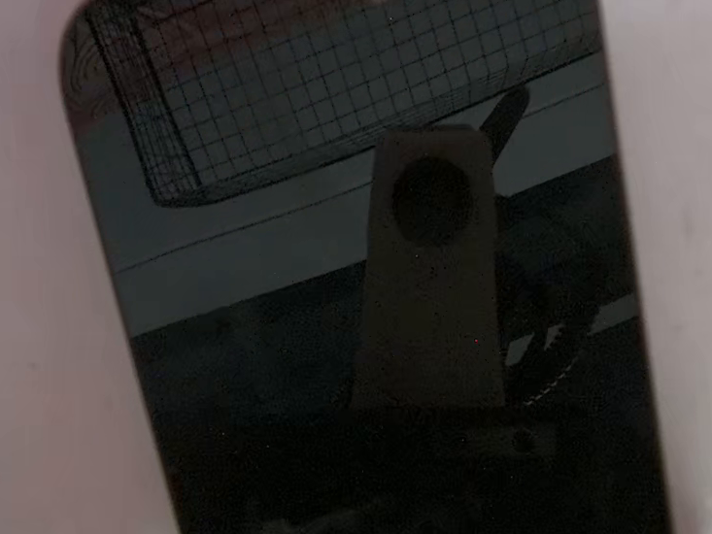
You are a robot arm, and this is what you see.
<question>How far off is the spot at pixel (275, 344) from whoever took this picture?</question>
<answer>roughly 9.8 cm</answer>
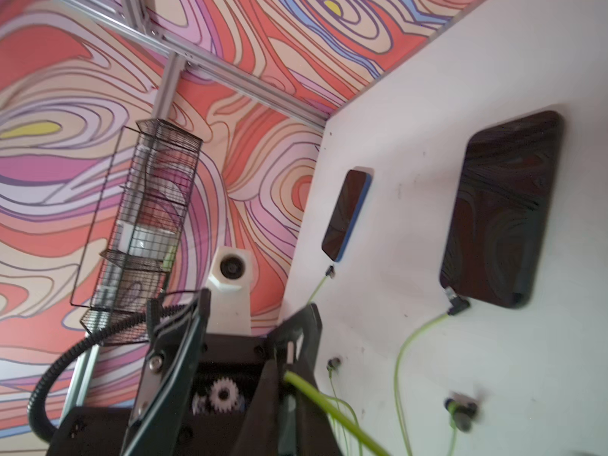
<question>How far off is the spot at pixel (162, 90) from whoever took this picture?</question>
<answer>roughly 54.1 cm</answer>
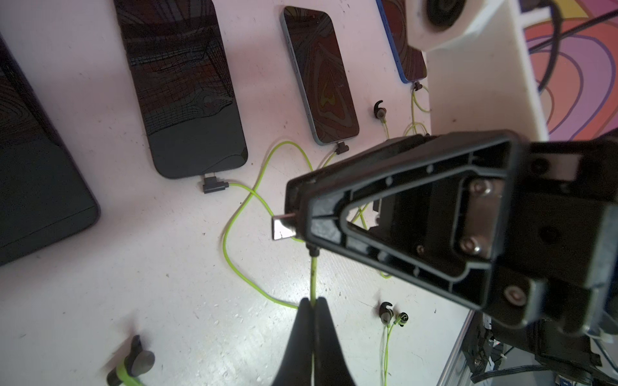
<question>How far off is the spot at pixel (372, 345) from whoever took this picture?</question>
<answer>roughly 25.8 cm</answer>
